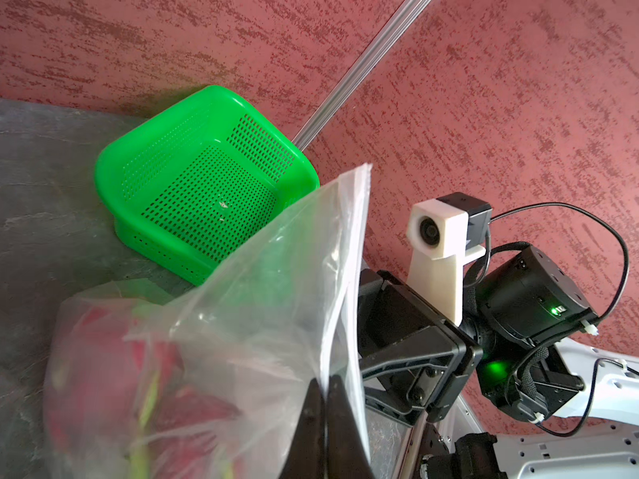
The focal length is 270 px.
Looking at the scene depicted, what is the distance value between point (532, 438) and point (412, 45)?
2.537ft

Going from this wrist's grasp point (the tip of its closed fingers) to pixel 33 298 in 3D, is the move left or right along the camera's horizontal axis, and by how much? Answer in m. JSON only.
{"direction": "left", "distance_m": 0.278}

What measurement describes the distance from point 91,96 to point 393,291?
0.500 m

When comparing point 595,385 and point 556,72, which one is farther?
point 556,72

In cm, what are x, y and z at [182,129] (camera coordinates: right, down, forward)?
(-21.3, -16.0, 42.4)

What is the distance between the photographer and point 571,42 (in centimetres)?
51.0

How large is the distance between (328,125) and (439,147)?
1.081ft

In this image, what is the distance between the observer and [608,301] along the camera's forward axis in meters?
0.550

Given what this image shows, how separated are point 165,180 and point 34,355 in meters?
0.259

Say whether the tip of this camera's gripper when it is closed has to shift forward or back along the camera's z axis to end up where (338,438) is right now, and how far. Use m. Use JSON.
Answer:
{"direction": "back", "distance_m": 0.028}

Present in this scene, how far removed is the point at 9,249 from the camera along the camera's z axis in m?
0.272

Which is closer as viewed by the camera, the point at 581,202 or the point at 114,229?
the point at 114,229

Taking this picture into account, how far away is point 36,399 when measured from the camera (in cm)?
23.5

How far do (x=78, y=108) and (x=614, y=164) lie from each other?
934 mm

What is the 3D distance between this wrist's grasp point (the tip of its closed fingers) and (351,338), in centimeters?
1.9

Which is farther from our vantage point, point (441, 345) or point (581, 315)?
point (581, 315)

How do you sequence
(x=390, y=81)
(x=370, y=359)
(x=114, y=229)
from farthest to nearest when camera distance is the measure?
(x=390, y=81) → (x=114, y=229) → (x=370, y=359)

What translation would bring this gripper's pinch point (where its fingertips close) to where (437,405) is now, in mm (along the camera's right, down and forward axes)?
(76, 54, 83)

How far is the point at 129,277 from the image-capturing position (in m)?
0.332

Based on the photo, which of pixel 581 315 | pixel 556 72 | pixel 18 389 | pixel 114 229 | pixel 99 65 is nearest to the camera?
pixel 581 315

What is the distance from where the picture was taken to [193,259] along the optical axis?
292 mm

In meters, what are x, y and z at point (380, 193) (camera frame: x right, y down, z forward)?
(0.175, -0.123, 0.762)

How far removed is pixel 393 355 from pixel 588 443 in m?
0.406

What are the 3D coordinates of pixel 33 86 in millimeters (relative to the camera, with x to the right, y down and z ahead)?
(-371, -186, 356)

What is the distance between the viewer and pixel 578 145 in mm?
531

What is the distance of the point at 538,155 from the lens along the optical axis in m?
0.566

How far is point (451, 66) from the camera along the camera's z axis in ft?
2.030
